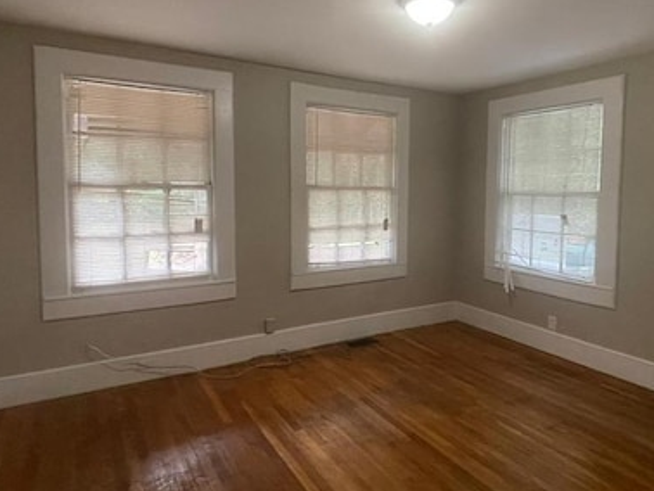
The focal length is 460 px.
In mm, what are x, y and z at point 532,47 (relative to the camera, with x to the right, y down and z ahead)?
(1391, -1346, 2962)

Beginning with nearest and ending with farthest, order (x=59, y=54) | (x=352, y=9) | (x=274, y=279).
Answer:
(x=352, y=9) → (x=59, y=54) → (x=274, y=279)

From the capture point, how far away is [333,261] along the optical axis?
4112 millimetres

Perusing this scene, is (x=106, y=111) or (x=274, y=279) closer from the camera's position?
(x=106, y=111)

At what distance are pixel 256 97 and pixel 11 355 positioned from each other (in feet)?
7.70

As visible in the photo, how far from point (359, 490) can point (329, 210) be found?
7.67 ft

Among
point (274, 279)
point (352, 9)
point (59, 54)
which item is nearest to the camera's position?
point (352, 9)

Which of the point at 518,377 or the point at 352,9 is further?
the point at 518,377

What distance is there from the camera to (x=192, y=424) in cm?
278

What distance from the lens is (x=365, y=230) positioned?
4.24m

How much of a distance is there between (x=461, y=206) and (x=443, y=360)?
65.5 inches

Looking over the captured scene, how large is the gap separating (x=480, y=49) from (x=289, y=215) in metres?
1.90

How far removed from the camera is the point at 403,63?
11.3ft

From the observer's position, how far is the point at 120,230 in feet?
10.6

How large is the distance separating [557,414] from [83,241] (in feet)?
10.5

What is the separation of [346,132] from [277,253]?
1231 mm

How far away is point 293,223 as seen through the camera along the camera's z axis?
3804 millimetres

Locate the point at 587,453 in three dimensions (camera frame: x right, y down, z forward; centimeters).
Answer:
(136, 108, 241)

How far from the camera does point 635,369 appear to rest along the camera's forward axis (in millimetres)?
3223

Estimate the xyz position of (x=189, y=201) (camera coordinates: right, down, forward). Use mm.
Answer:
(-998, -337, 3413)

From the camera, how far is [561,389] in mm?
3149

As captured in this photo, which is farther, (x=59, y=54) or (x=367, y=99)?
(x=367, y=99)

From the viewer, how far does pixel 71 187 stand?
304 cm
